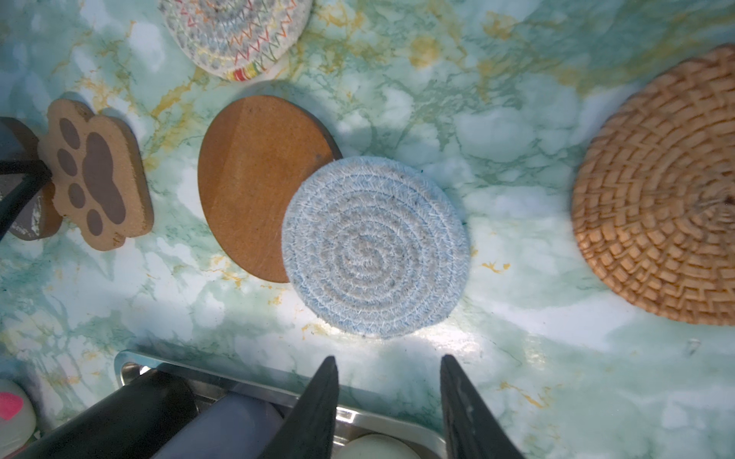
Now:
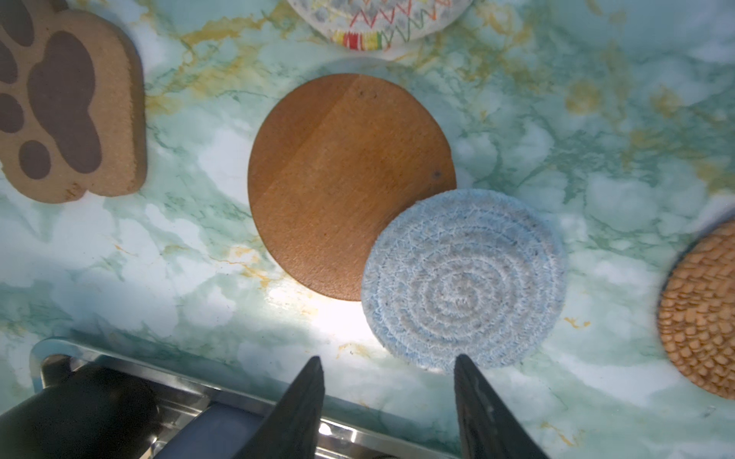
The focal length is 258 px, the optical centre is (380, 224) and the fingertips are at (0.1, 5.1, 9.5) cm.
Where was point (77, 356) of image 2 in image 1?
[142, 364]
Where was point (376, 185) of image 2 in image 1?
[279, 179]
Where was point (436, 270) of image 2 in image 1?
[336, 238]
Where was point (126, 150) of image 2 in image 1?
[136, 200]
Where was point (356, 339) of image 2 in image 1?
[311, 319]
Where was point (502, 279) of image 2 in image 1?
[396, 234]
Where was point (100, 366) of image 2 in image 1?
[157, 370]
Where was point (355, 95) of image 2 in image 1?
[246, 113]
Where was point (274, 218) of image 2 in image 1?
[223, 226]
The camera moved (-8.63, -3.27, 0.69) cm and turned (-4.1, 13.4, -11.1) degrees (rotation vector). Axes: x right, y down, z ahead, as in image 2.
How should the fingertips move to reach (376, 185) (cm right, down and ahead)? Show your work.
Match in image 1: (279, 179)
Lens distortion: small
With the camera's turn undone = (279, 179) rotated by (4.1, -13.4, 11.1) degrees = (213, 125)
Parallax in x = 213 - 376 = -163 px
Pixels from centre = 213 - 380 = -167 px
Depth = (focal length × move right - pixels from centre × move ahead) / parallax = (258 × (-8.63) - (-167) × 0.69) / (-163) = (-2226.54 - (-115.23)) / (-163) = -2111.31 / (-163) = 13.0 cm
Right of the camera = (x - centre x) × depth / focal length = (376 - 380) × 13.0 / 258 = -0.2 cm
Down from the camera = (y - centre y) × depth / focal length = (185 - 224) × 13.0 / 258 = -2.0 cm
From the fingertips = (right, down, depth) - fingertips = (-0.2, -2.0, 13.0) - (0.1, 5.1, 9.5) = (-0.3, -7.1, 3.5) cm
Between the fingers? no
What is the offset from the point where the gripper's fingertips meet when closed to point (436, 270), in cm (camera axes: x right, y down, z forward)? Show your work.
Match in image 1: (336, 238)
Lens distortion: small
With the camera's turn undone = (336, 238) rotated by (4.1, -13.4, 11.1) degrees = (270, 204)
Parallax in x = 270 - 436 = -166 px
Pixels from centre = 270 - 380 = -110 px
Depth = (focal length × move right - pixels from centre × move ahead) / parallax = (258 × (-8.63) - (-110) × 0.69) / (-166) = (-2226.54 - (-75.9)) / (-166) = -2150.64 / (-166) = 13.0 cm
Right of the camera = (x - centre x) × depth / focal length = (436 - 380) × 13.0 / 258 = 2.8 cm
Down from the camera = (y - centre y) × depth / focal length = (270 - 224) × 13.0 / 258 = 2.3 cm
From the fingertips = (right, down, depth) - fingertips = (2.8, 2.3, 13.0) - (0.1, 5.1, 9.5) = (2.7, -2.8, 3.5) cm
Between the fingers? no
